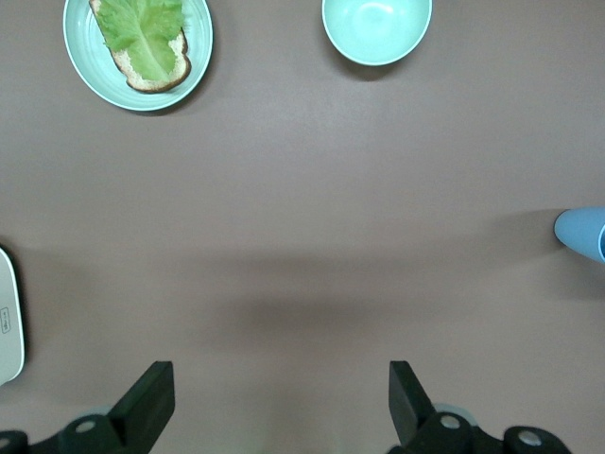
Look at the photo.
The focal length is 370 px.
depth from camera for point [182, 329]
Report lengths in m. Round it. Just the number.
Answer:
0.58
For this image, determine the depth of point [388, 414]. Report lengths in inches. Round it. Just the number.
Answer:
24
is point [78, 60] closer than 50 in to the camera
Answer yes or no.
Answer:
Yes
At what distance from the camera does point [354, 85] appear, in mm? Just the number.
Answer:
514
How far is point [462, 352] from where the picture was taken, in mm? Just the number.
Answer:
578
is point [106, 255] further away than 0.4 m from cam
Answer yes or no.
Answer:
Yes
